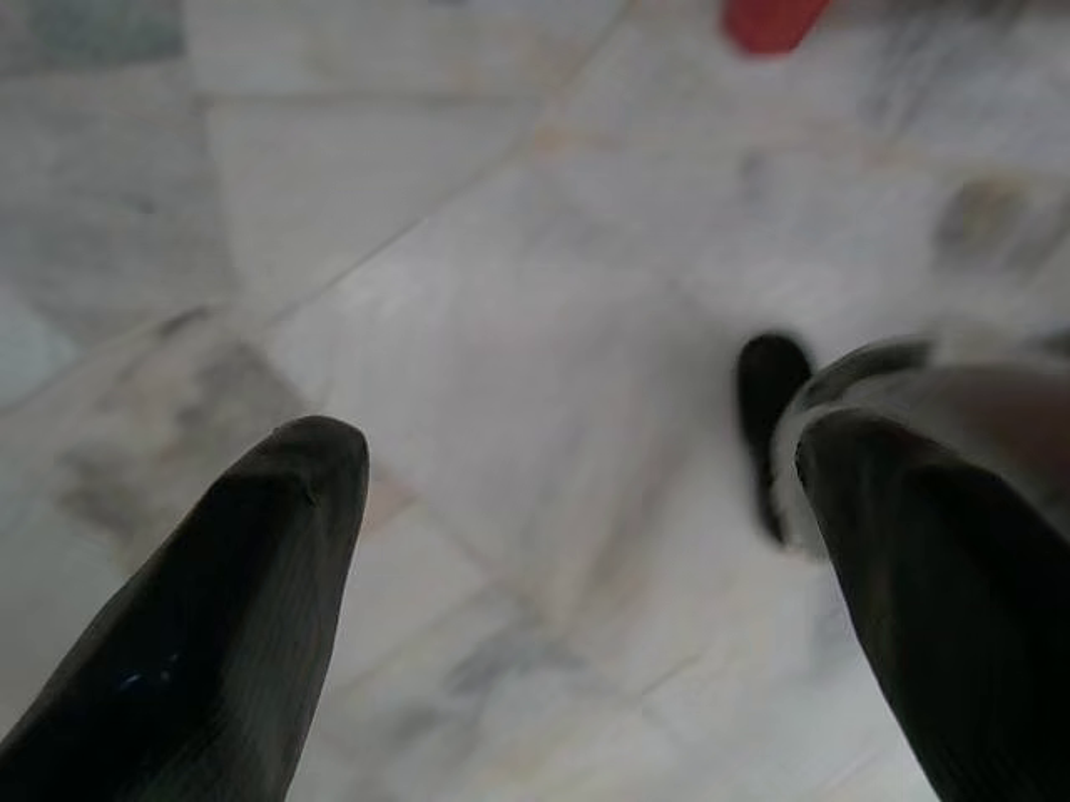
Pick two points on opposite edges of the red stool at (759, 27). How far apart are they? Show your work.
Actual size ≈ 7.1 cm
Edges: (724, 27), (811, 27)
Apparent size = 811 − 724 = 87 px
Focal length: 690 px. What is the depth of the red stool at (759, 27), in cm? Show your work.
Distance = focal length × actual size ÷ apparent size = 690 × 7.1 ÷ 87 = 56.3 cm
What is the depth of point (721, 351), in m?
0.62
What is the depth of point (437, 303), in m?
0.65
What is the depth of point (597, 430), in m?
0.64
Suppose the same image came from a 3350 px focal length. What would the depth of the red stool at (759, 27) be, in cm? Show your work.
Distance = focal length × actual size ÷ apparent size = 3350 × 7.1 ÷ 87 = 273.4 cm
